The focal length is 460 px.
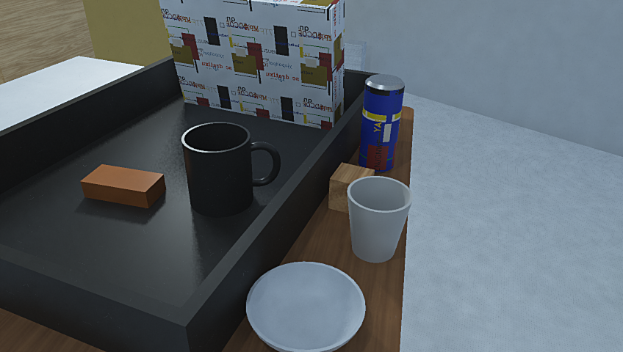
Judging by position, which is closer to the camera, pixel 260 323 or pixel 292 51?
pixel 260 323

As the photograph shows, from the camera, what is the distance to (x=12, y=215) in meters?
0.560

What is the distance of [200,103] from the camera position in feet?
2.803

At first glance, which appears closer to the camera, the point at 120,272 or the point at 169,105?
the point at 120,272

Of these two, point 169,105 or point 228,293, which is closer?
point 228,293

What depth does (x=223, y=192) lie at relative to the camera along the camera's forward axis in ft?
1.797

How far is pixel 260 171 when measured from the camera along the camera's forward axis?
26.03 inches

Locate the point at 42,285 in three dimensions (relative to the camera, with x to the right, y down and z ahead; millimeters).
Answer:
(-226, 92, 387)

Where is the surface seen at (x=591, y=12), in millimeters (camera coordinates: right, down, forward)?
(1479, -862, 2430)

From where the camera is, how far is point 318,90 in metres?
0.737

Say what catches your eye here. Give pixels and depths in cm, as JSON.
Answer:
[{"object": "bowl", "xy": [305, 307], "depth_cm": 44.5}, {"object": "cup", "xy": [374, 224], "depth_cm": 47.1}, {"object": "mug", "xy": [222, 170], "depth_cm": 53.2}, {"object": "block", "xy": [123, 185], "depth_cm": 57.6}]

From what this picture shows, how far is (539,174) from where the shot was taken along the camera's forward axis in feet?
7.905

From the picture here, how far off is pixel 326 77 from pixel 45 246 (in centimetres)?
44.5

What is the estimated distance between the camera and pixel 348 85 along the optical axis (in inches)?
32.79

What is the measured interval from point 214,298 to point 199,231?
184 mm

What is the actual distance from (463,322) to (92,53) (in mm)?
2135

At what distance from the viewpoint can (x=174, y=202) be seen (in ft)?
1.935

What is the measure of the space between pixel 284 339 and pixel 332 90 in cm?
42.6
